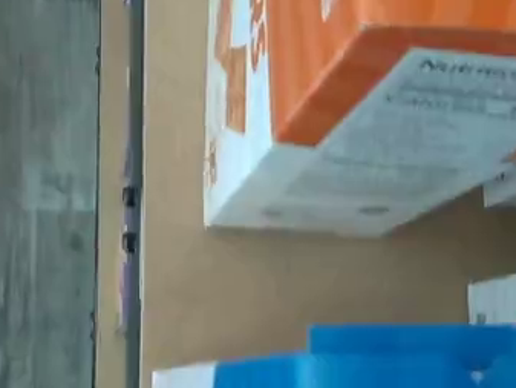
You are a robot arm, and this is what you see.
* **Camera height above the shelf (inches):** 13.8
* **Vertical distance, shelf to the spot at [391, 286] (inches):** 0.0
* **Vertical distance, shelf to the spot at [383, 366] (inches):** 8.3
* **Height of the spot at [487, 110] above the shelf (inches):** 6.8
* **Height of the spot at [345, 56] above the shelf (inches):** 7.6
